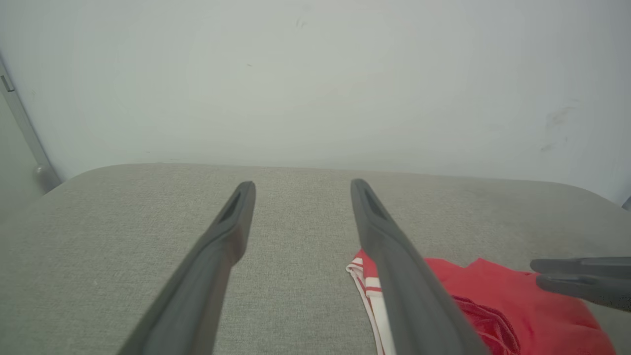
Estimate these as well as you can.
Q1. Give me the range from the camera to the spot at pixel (x=537, y=103). Use mm. No need to be exact.
A1. 629 millimetres

Q2. The spot at pixel (x=334, y=182) closer than 200 millimetres to the lens? Yes or no?
A2. No

Q3. I want to know how far the spot at pixel (x=296, y=266) is from the camera. Use mm. No need to be exact.
A3. 265 millimetres

Q4. Say which is more distant from the camera: the spot at pixel (x=379, y=304) or the spot at pixel (x=404, y=132).
A4. The spot at pixel (x=404, y=132)

Q5. Check if the spot at pixel (x=130, y=263) is closer to camera than the spot at pixel (x=373, y=122). Yes or no?
A5. Yes

Q6. If you stretched a string from the spot at pixel (x=404, y=132) straight to the spot at pixel (x=379, y=304), how long would it be? Use mm. No need to be exact.
A6. 499 millimetres

